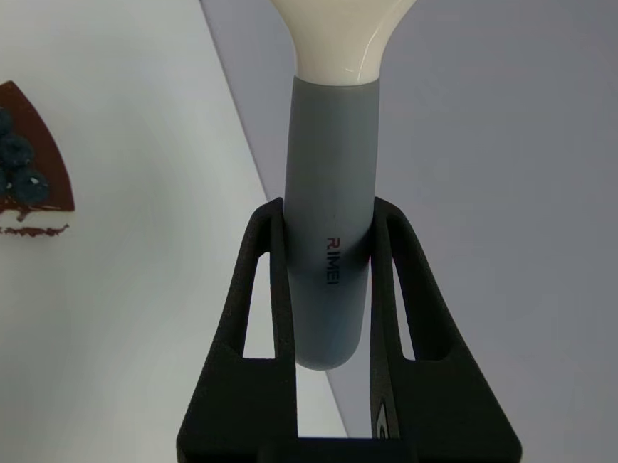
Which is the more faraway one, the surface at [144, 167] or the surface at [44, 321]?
The surface at [144, 167].

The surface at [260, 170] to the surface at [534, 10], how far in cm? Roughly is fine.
Roughly 23 cm.

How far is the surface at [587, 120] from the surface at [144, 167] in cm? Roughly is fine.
Roughly 27 cm.

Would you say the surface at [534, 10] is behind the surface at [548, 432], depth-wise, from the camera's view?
No.

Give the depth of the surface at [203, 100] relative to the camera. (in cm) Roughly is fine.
Roughly 39 cm.

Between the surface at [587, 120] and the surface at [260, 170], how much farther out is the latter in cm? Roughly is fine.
Roughly 17 cm.

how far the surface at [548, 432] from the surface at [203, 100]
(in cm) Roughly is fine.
Roughly 34 cm.

